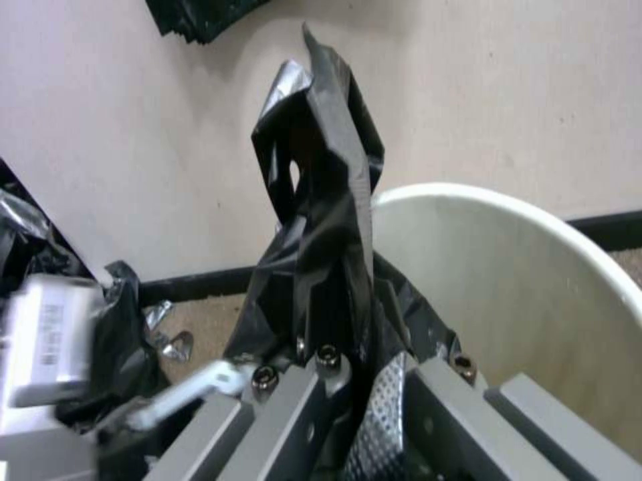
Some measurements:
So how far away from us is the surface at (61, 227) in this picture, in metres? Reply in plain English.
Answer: The distance between the lens and the surface at (61, 227) is 0.652 metres.
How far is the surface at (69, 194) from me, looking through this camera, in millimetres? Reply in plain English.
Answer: The distance between the lens and the surface at (69, 194) is 603 millimetres.
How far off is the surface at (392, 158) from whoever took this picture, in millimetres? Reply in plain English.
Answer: Relative to the camera, the surface at (392, 158) sits at a depth of 494 millimetres.
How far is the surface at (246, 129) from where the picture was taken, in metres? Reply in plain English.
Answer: From where the picture was taken, the surface at (246, 129) is about 0.495 metres away.
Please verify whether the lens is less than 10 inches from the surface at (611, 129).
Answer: no
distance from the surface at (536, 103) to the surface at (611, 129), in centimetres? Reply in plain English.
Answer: The Euclidean distance from the surface at (536, 103) to the surface at (611, 129) measures 10.8 centimetres.
